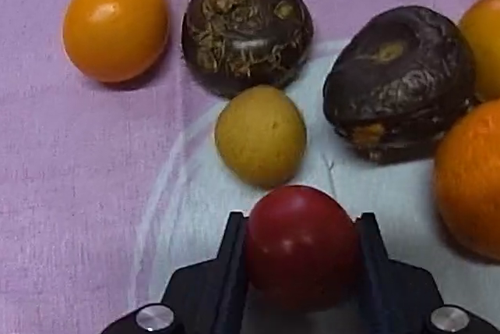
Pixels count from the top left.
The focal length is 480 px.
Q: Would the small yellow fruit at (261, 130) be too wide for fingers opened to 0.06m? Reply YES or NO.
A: NO
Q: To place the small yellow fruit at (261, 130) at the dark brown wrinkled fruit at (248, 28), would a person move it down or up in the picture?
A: Up
